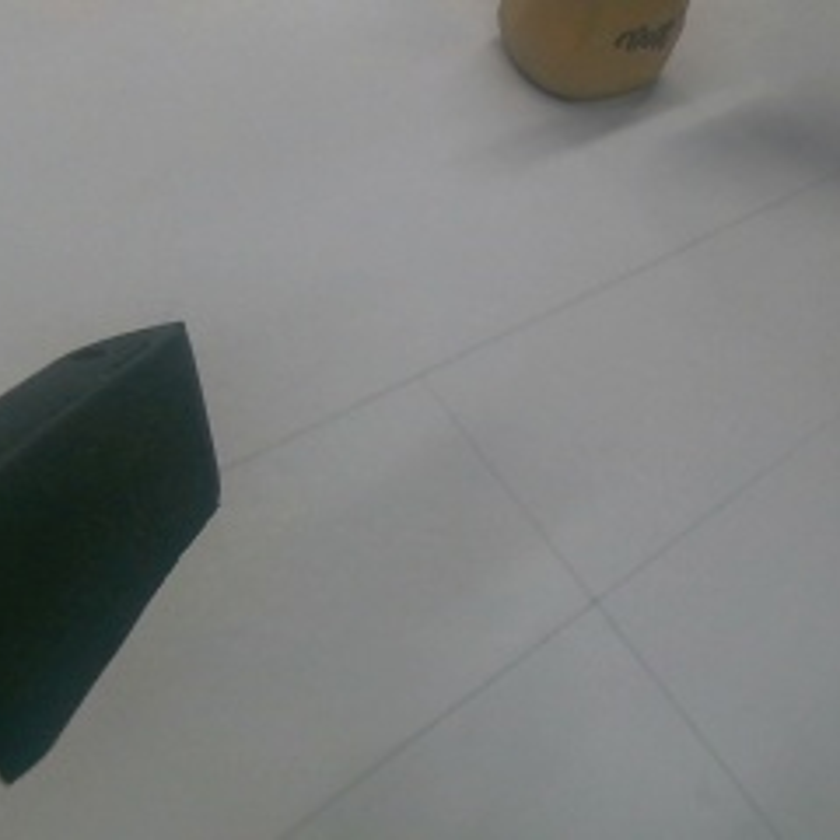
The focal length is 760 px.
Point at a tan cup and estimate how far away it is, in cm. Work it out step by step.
Position in the image: (586, 43)
Edge pixels: (509, 49), (670, 49)
Size in the image = 670 - 509 = 161 px
Physical size ≈ 7.3 cm
Depth = focal length * physical size / size in the image = 760 * 7.3 / 161 = 34.5 cm
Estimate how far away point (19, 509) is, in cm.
6.0
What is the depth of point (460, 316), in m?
0.270
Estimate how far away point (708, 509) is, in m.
0.250
